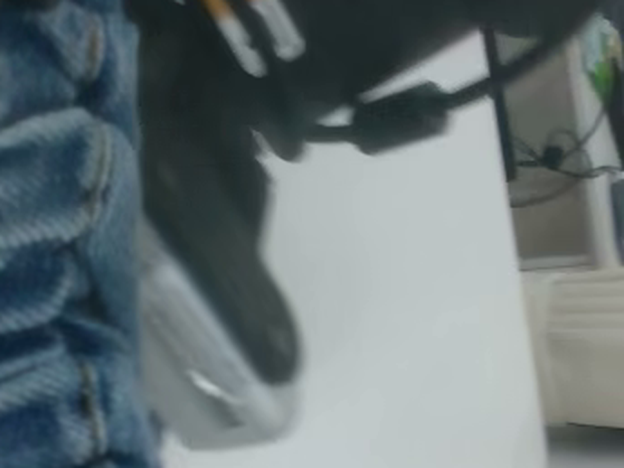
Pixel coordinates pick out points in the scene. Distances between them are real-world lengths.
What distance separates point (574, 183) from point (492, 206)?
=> 0.946 m.
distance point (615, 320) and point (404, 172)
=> 0.370 m.
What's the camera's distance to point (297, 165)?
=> 0.614 m.
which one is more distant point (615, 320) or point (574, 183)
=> Point (574, 183).
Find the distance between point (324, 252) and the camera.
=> 0.629 m.
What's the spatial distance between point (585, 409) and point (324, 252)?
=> 0.500 m.
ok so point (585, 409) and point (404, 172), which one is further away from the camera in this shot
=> Point (585, 409).
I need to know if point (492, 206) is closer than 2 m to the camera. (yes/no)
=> Yes.
